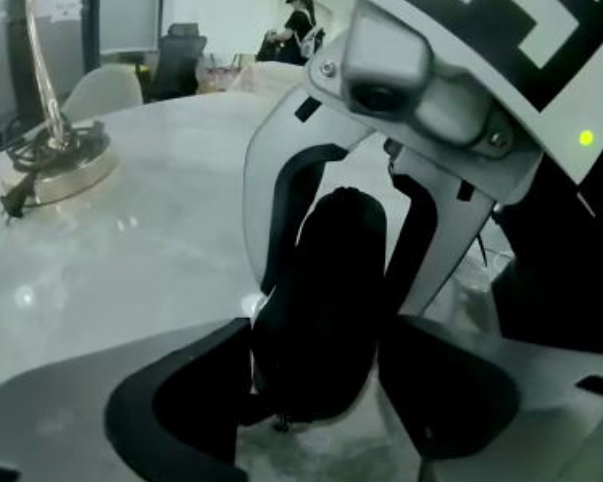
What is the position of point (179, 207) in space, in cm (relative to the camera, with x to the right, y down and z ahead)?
(-11.7, -3.0, 22.0)

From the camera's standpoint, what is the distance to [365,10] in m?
0.056

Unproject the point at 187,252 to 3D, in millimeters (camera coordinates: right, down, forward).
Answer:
(-89, 11, 184)

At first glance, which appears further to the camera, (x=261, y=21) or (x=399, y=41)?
(x=261, y=21)

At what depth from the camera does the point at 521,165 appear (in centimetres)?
8.6

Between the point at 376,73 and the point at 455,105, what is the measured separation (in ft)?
0.128

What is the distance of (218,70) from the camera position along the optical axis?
2.559 meters

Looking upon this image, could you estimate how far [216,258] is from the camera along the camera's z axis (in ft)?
0.609

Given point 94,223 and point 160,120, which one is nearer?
point 94,223

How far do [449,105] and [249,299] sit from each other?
0.520 feet

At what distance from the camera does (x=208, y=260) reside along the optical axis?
183mm

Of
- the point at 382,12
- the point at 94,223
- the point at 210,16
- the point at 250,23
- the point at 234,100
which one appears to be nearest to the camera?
the point at 382,12

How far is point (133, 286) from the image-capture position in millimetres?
154

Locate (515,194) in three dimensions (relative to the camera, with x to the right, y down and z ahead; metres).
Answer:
(0.102, -0.019, 0.092)

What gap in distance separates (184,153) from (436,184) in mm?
308

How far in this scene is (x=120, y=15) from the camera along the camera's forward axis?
162.2 centimetres

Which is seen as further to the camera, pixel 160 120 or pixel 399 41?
pixel 160 120

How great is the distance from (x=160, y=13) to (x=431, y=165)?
3714 millimetres

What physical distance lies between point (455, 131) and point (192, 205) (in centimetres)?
22.2

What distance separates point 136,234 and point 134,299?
0.210 feet

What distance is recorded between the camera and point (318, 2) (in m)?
3.116

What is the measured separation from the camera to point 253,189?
0.404ft

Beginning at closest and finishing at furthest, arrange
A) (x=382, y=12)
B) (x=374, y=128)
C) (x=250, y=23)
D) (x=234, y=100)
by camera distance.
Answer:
1. (x=382, y=12)
2. (x=374, y=128)
3. (x=234, y=100)
4. (x=250, y=23)
